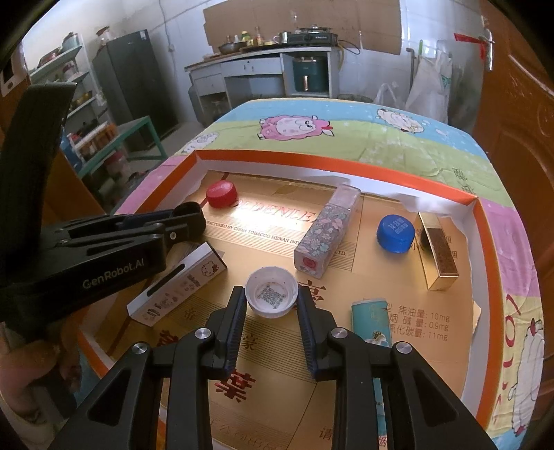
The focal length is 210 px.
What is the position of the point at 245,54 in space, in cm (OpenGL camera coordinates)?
(-18.9, 126.4, -106.6)

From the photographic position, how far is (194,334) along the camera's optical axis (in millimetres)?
73

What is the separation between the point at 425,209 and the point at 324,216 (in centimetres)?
10.2

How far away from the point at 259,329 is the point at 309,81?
162.3 cm

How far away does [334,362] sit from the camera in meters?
0.06

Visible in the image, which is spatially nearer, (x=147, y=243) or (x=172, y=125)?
(x=147, y=243)

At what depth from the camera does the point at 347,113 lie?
314 mm

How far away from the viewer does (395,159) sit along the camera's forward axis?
21.6 centimetres

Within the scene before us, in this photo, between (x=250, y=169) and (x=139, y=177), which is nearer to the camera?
(x=250, y=169)

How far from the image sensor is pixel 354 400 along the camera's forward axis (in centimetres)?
4.2

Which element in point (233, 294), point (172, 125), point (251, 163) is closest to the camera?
point (233, 294)

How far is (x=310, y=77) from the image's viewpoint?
118.9 centimetres

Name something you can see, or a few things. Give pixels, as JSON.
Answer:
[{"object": "tray", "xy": [479, 221]}]

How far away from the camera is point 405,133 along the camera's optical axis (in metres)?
0.26

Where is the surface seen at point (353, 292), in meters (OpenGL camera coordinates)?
(0.051, -0.035, -0.126)

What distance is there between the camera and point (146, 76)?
1571mm

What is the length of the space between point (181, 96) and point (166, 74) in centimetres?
38.9

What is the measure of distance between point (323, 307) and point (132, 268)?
0.350 ft
